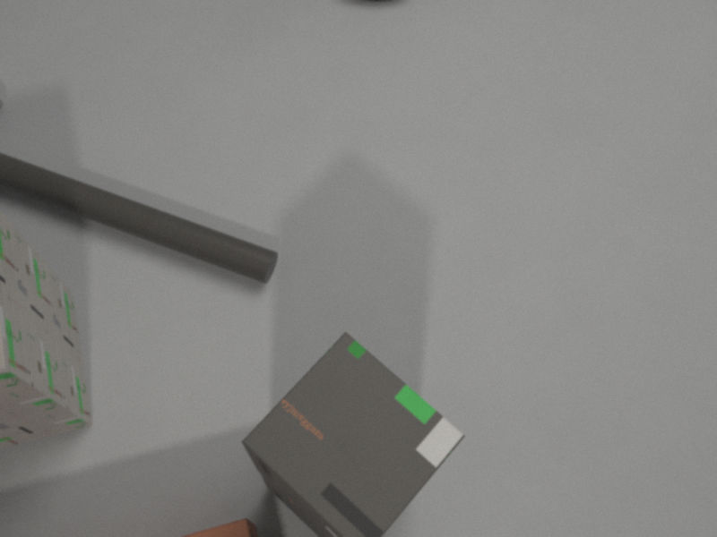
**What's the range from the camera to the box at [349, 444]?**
~0.33 m.

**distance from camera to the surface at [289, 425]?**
~0.34 m.

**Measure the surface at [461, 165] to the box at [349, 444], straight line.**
~0.33 m.

